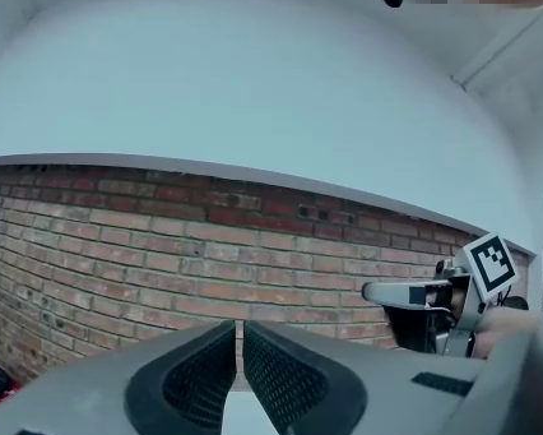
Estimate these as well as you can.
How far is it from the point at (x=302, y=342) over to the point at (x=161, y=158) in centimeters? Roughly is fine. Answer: 55
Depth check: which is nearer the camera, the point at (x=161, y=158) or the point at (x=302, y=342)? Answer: point at (x=302, y=342)
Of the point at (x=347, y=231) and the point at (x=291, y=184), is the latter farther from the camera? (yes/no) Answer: No.
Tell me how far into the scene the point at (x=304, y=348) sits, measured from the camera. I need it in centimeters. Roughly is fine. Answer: 7
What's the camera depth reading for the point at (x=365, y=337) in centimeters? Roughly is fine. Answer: 63
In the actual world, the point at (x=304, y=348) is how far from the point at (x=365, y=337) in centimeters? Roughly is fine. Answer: 76
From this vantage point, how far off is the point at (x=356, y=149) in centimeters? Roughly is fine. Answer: 62
